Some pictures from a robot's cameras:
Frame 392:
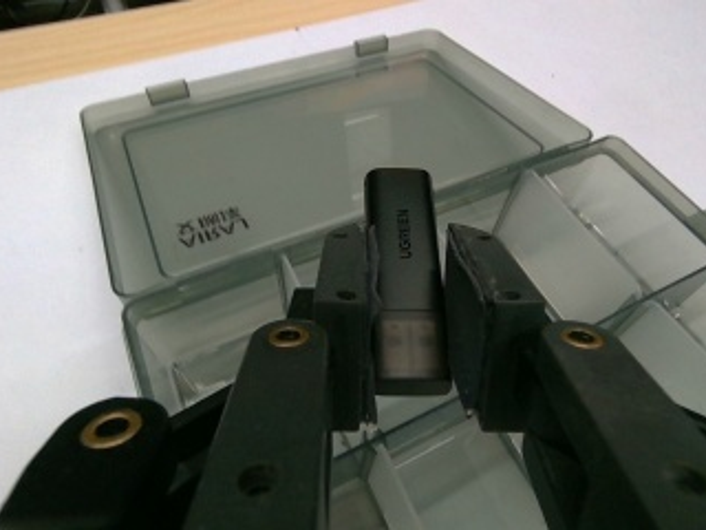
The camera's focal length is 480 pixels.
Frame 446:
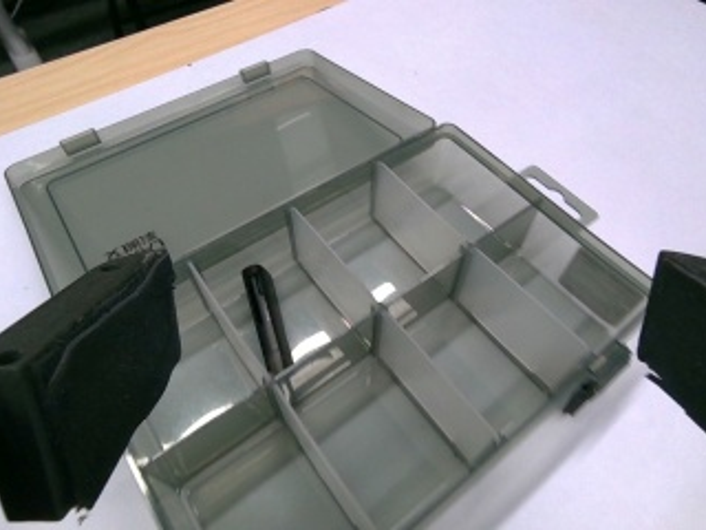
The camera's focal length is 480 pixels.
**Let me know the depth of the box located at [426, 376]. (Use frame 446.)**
0.177m

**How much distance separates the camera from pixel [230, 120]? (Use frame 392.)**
0.240m

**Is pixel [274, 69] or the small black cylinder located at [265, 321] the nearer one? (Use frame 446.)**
the small black cylinder located at [265, 321]

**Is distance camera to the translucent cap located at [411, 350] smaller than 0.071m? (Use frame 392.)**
no

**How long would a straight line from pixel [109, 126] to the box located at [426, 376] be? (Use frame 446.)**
0.236m

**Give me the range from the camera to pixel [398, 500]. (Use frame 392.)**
0.117m

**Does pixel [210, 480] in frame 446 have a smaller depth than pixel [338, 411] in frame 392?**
no

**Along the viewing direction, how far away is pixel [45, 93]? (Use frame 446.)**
0.335m

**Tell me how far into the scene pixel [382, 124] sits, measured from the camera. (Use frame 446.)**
0.281m

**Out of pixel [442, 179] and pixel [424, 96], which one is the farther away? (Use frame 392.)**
pixel [424, 96]

